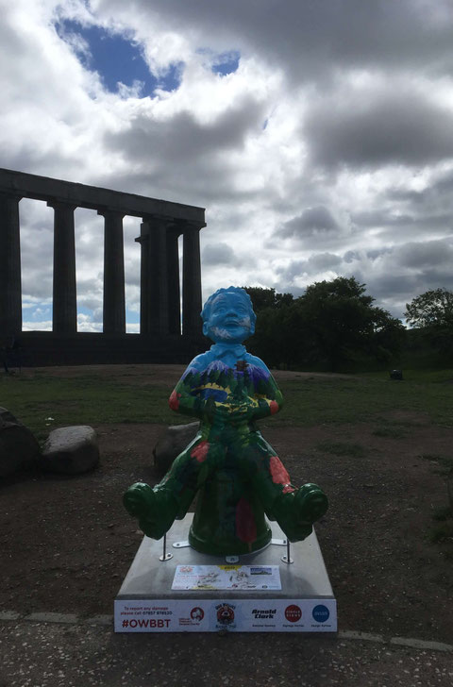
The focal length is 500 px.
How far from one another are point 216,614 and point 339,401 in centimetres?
1462

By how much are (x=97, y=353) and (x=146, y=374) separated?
13.0 m

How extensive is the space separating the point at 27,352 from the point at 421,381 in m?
26.7

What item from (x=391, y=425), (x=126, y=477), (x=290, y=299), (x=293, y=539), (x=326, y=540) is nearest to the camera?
(x=293, y=539)

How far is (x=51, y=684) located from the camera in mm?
3801

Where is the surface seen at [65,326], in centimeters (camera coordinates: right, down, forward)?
(-1332, -145, 4166)

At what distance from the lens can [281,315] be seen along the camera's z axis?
158 feet

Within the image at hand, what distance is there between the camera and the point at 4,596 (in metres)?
5.25

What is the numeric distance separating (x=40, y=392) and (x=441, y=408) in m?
14.9

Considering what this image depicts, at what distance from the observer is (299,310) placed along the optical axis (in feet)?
153

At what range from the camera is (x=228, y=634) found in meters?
4.38

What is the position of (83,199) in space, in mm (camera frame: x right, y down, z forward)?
(-12255, -12336, 43125)

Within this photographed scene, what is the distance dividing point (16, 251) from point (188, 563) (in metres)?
39.9

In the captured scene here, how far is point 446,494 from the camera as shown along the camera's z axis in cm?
790

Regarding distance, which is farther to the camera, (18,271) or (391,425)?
(18,271)

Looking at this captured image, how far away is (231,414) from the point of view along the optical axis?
17.2 feet

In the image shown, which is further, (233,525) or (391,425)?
(391,425)

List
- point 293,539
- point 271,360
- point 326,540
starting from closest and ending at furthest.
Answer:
point 293,539 < point 326,540 < point 271,360

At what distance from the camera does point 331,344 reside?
151ft

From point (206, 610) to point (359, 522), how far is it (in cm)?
342

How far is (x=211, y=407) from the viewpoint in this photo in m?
5.26

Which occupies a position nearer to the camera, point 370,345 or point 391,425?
point 391,425

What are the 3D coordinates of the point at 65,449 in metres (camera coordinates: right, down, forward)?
(-2.84, 1.87, 8.88)
